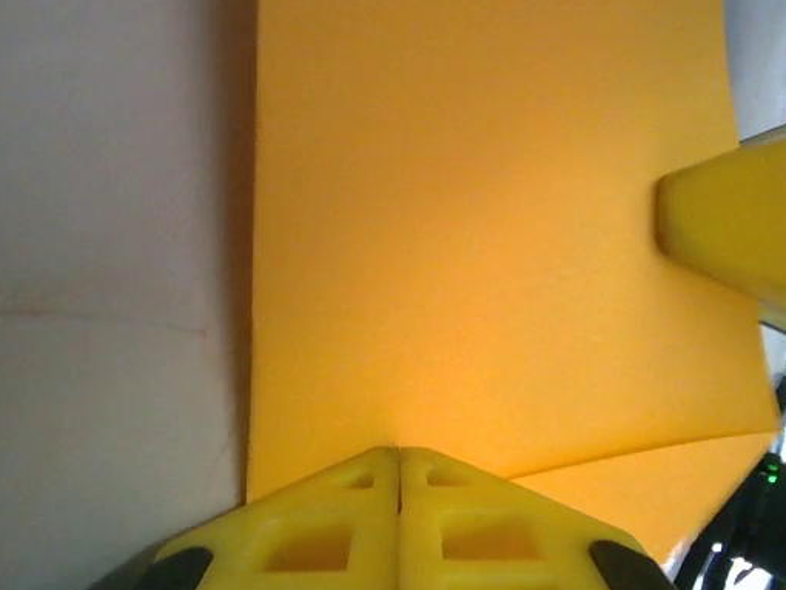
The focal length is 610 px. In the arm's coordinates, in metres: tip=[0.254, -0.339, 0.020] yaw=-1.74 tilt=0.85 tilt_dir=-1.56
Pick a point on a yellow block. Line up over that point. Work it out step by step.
Yellow block: at (489, 62)
Where the gripper would land: (385, 472)
Error right in the image ≈ 0.021 m
Error up in the image ≈ 0.061 m
Image right, in the arm's axes = (cos(yaw), sin(yaw)) = (cos(-1.74), sin(-1.74)) = (-0.168, -0.986)
Image up, in the arm's axes = (-sin(yaw), cos(yaw)) = (0.986, -0.168)
Move = error right · image right + error up · image up = 0.021 · (-0.168, -0.986) + 0.061 · (0.986, -0.168) = (0.057, -0.031) m
Target = tip + move = (0.254, -0.339) + (0.057, -0.031) = (0.311, -0.370) m
Distance to move = √(0.057² + (-0.031)²) = 0.065 m
Lined up before moving (within 0.02 m)? 0.065 ≥ 0.02, so no
